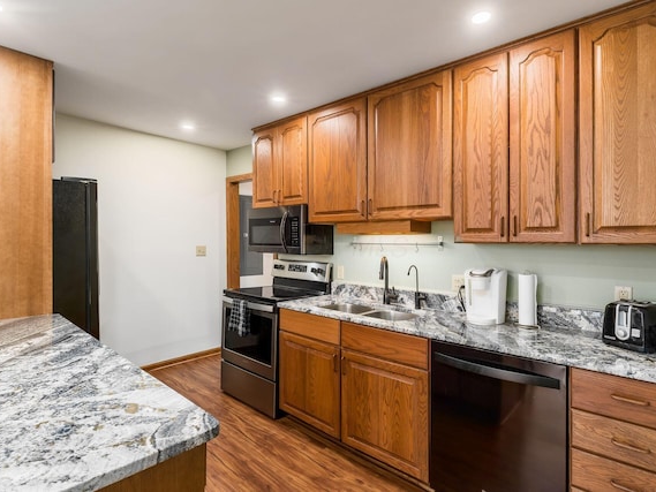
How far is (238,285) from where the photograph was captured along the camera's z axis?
4.50 metres

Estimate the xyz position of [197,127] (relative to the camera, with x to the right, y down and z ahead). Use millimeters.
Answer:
(-1206, -1102, 3549)

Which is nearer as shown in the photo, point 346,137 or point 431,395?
point 431,395

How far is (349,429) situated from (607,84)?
2.27 meters

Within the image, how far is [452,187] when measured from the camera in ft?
7.19

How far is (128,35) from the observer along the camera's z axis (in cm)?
197

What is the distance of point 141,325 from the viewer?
3779mm

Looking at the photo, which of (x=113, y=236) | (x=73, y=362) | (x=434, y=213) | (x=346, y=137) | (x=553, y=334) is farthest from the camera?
(x=113, y=236)

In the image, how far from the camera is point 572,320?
1.98m

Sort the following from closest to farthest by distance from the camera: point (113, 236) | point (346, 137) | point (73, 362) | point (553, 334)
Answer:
1. point (73, 362)
2. point (553, 334)
3. point (346, 137)
4. point (113, 236)

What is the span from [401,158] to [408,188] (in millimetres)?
203

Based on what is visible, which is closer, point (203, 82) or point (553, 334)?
point (553, 334)

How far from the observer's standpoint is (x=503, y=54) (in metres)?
2.00

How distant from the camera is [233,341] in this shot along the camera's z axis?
3.20 m

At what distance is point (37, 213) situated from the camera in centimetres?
215

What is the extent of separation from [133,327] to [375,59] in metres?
3.24

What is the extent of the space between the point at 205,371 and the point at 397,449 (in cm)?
239

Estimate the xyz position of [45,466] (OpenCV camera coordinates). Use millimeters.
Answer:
(-526, 411, 718)

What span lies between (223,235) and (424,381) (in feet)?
10.3

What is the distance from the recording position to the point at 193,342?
421cm

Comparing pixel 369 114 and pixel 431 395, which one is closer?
pixel 431 395

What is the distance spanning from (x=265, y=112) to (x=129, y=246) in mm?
1866

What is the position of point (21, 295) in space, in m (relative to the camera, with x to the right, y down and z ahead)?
(-1.67, 0.27, 2.10)
